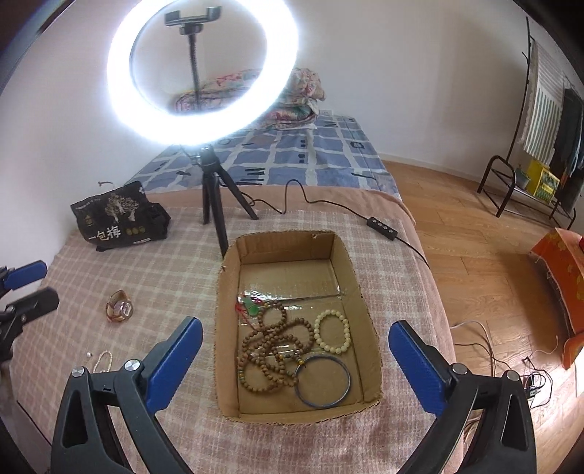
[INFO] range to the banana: not in the image
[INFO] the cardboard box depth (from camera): 11 inches
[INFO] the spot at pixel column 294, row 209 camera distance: 19 inches
